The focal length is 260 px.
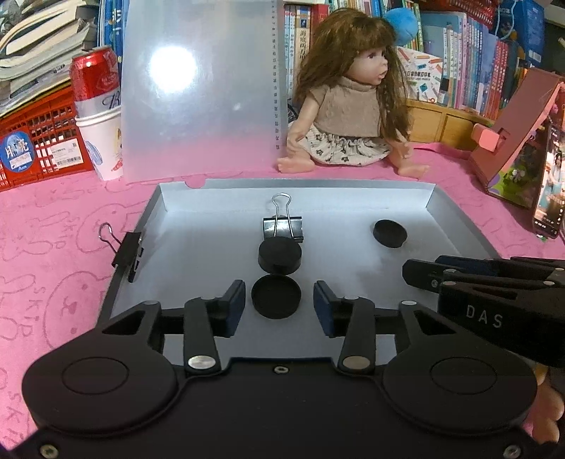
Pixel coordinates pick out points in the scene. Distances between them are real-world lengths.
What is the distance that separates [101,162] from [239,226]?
0.228 m

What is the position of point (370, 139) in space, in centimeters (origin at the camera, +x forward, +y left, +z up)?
(36.2, -13.3, 12.2)

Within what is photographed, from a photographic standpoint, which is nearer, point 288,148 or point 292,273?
point 292,273

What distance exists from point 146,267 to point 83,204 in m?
0.167

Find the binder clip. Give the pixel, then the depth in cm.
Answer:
(282, 226), 21.9 cm

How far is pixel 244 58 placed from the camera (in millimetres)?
302

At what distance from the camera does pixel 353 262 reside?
208 millimetres

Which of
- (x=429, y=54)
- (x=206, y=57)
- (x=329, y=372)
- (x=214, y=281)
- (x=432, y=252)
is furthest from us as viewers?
(x=429, y=54)

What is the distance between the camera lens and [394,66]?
30.5 cm

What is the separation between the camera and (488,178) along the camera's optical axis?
31.9 cm

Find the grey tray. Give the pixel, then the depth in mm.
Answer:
[455,219], 231 mm

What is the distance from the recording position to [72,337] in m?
0.133

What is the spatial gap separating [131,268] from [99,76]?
0.237 metres

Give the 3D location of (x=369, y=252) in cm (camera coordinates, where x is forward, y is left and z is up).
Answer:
(21.7, -7.6, -2.6)

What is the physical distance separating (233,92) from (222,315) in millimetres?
300

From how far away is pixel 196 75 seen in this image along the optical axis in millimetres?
291

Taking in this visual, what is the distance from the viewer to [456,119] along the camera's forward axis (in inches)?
16.68

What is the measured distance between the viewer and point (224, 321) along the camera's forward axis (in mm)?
93

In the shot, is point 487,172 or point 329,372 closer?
point 329,372
